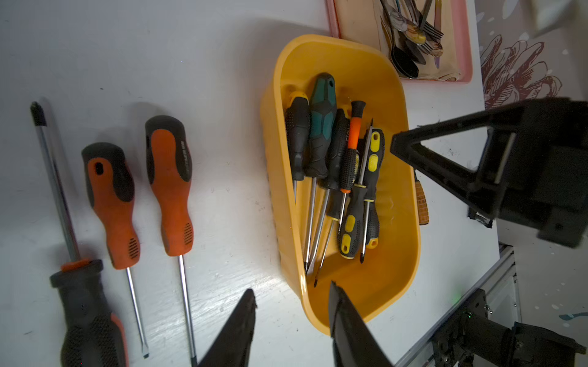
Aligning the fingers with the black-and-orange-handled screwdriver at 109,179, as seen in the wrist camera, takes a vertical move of 0.027m up.
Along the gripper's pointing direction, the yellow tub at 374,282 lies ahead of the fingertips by 0.098m.
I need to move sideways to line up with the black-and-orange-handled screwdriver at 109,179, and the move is 0.121m to the left.
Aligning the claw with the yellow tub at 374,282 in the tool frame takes 0.094m to the right and 0.115m down.
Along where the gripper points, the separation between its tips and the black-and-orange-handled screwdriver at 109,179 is 0.059m.
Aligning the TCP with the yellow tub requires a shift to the right.
